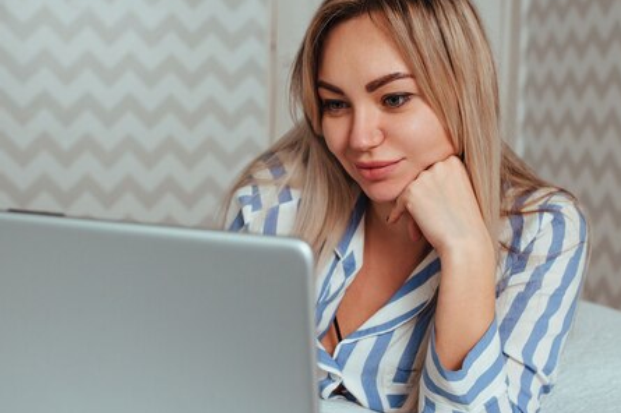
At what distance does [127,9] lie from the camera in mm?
3106

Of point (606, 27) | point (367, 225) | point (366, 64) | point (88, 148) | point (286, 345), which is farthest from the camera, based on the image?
point (88, 148)

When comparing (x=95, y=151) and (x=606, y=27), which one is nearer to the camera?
(x=606, y=27)

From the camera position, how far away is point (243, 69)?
3.19 meters

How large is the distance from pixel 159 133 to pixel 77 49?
0.38m

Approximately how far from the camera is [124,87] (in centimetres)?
313

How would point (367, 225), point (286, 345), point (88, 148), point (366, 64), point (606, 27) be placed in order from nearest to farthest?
point (286, 345), point (366, 64), point (367, 225), point (606, 27), point (88, 148)

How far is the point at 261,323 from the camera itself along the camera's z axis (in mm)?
558

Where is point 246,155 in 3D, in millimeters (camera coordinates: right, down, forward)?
(-221, -175, 3219)

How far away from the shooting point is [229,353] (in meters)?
0.57

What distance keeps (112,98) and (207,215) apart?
50cm

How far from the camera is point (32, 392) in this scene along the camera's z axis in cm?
64

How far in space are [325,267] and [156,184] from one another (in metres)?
1.95

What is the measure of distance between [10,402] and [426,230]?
1.94ft

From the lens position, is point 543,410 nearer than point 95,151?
Yes

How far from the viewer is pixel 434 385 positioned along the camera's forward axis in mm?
1067

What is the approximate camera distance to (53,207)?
3121mm

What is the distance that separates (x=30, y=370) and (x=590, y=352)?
910 mm

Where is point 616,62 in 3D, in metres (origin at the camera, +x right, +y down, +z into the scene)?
(0.86, -0.41, 2.60)

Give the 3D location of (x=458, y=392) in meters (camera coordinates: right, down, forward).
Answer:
(0.17, 0.21, 1.03)

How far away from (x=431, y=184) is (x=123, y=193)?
2162 mm

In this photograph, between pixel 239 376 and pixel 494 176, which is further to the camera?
pixel 494 176

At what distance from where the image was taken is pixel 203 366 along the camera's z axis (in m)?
0.58
